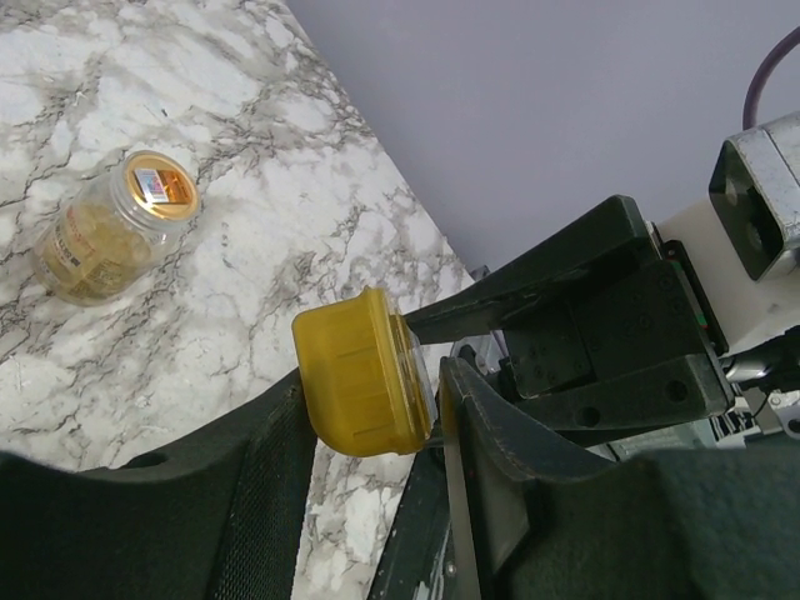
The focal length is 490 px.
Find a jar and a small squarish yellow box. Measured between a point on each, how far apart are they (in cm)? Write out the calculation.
Jar: pixel (126, 219), depth: about 23.1 cm
Small squarish yellow box: pixel (368, 393), depth: about 12.0 cm
Gap in the image plane: about 13.8 cm
Depth gap = 23.1 - 12.0 = 11.1 cm
Distance = sqrt(gap in the image plane^2 + depth gap^2) = sqrt(13.8^2 + 11.1^2) = 17.7 cm
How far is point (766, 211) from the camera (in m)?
0.146
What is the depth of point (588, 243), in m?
0.198
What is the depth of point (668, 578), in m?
0.032
